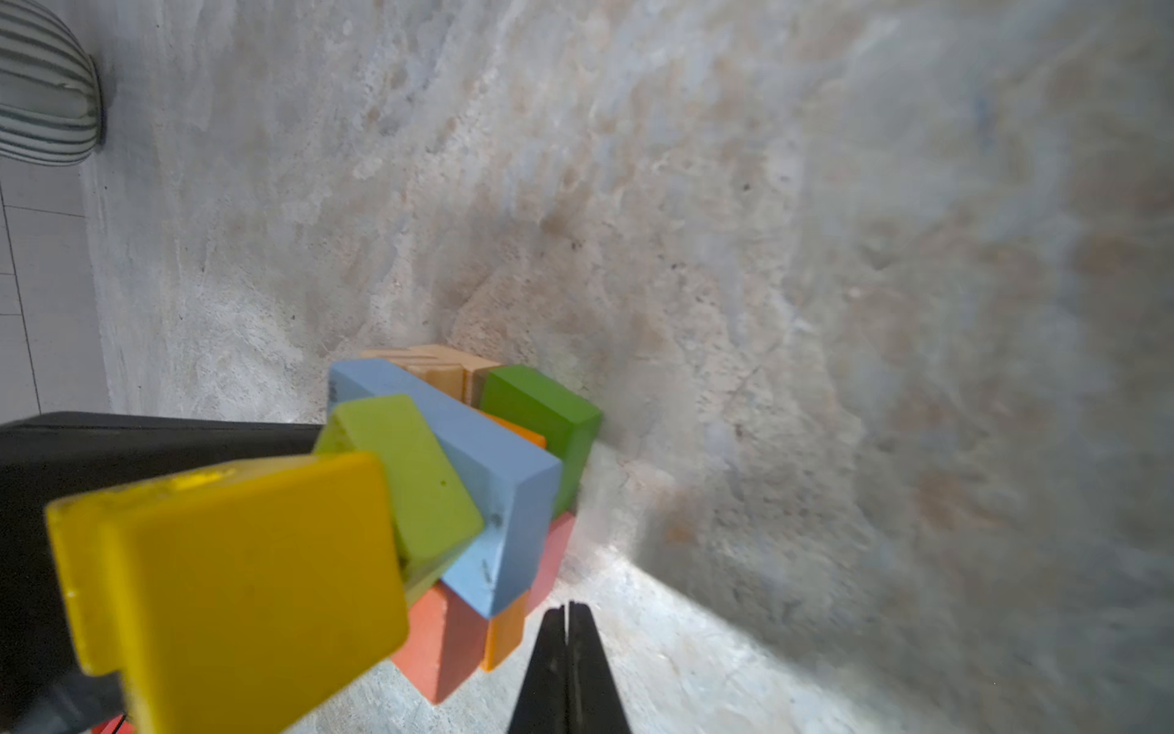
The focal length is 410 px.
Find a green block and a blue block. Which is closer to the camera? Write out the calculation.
Green block: at (523, 396), depth ≈ 10.4 cm
Blue block: at (507, 470), depth ≈ 7.2 cm
Comparison: 7.2 < 10.4
Closer: blue block
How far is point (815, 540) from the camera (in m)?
0.086
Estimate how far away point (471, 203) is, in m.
0.126
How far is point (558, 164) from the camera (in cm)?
10.8
